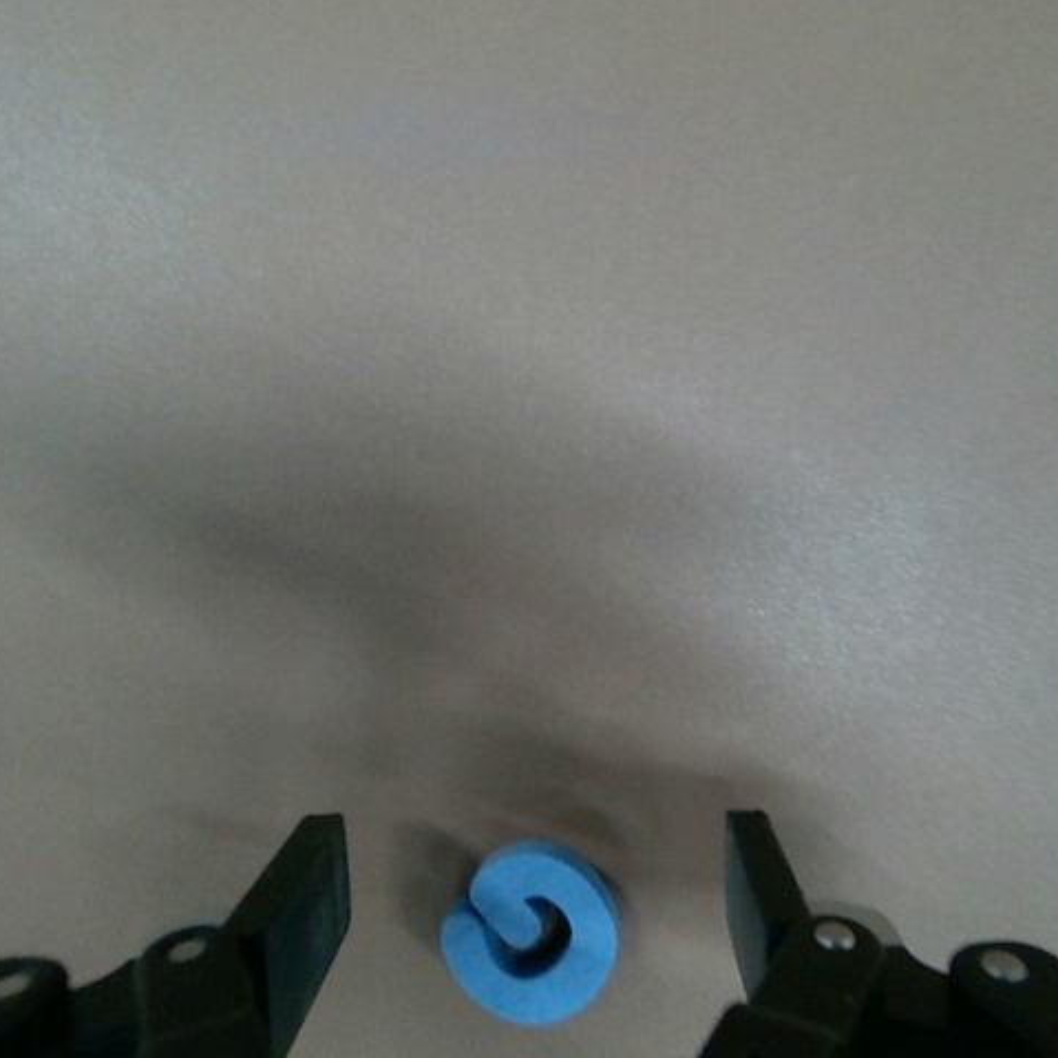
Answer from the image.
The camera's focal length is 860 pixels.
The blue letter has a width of 0.030m.
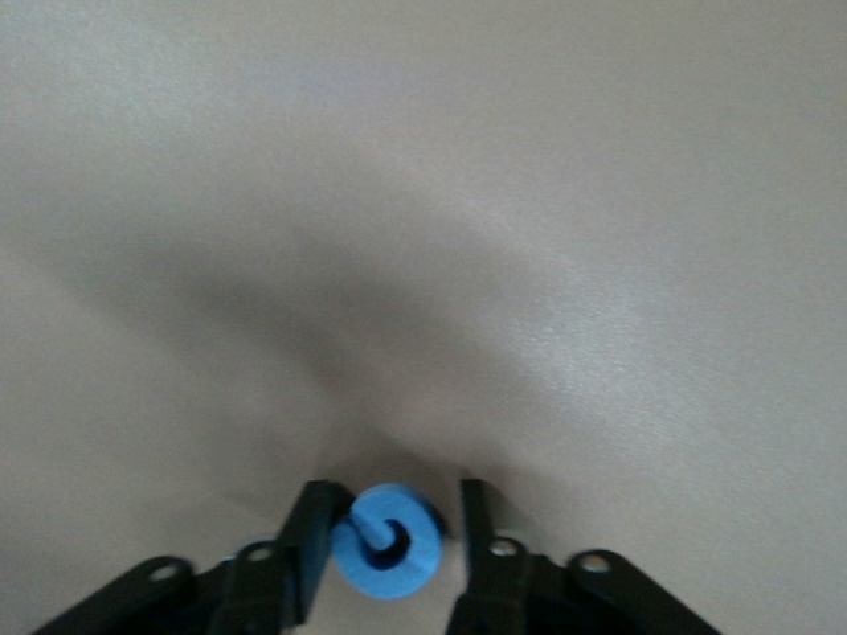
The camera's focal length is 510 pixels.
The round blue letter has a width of 0.028m.
